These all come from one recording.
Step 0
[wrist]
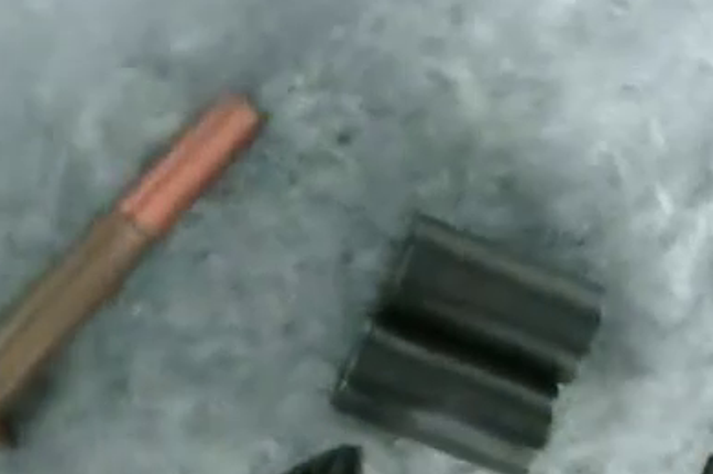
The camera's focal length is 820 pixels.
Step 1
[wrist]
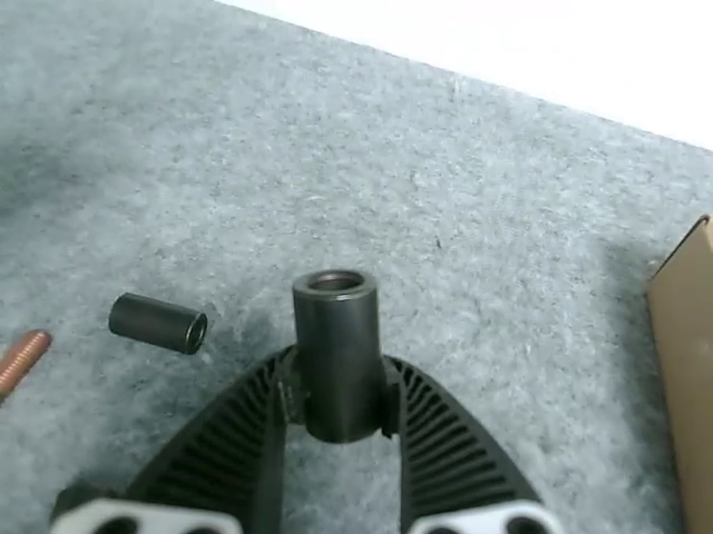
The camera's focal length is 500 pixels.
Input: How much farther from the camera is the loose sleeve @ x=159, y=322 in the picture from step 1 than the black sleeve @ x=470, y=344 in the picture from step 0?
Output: 6.3 centimetres
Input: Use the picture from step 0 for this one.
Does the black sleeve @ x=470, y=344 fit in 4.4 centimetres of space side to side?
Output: Yes
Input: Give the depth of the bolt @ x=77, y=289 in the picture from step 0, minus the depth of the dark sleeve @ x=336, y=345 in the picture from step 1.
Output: 2.2 centimetres
